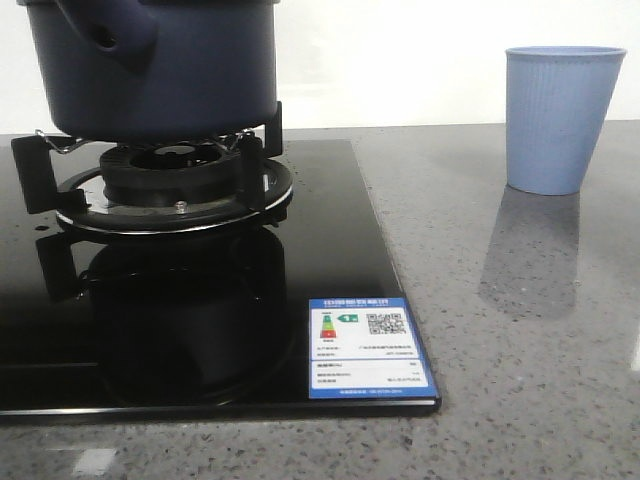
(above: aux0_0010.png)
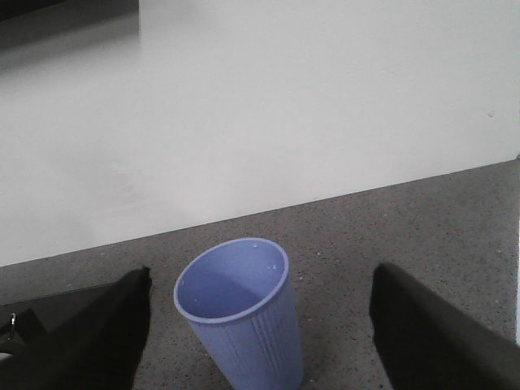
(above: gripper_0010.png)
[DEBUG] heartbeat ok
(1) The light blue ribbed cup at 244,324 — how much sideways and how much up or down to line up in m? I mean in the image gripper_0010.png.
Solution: Slide 0.011 meters left and 0.097 meters down.
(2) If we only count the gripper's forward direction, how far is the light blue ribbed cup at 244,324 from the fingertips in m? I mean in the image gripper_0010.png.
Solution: Roughly 0.104 meters.
